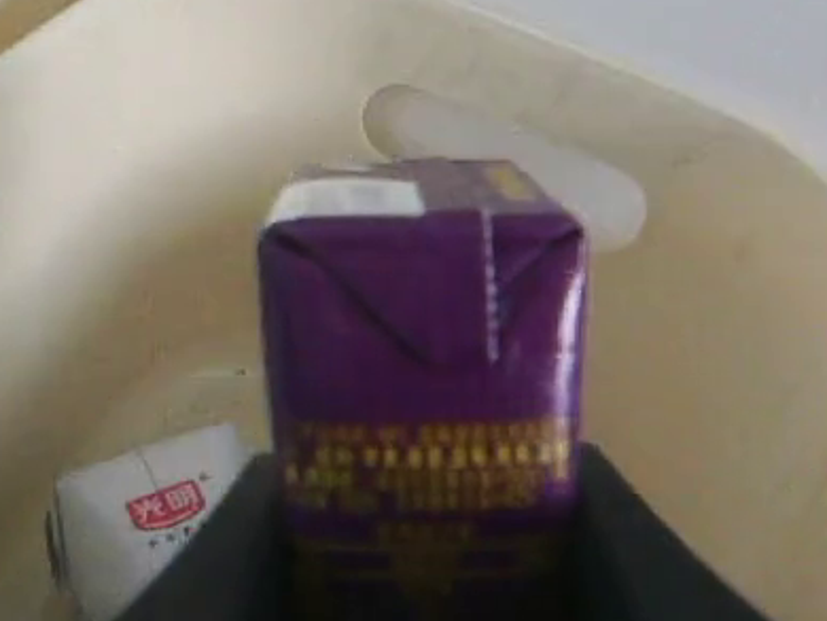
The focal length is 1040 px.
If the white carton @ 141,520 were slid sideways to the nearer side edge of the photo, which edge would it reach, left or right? Left.
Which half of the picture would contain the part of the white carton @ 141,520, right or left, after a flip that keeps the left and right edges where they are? Left.
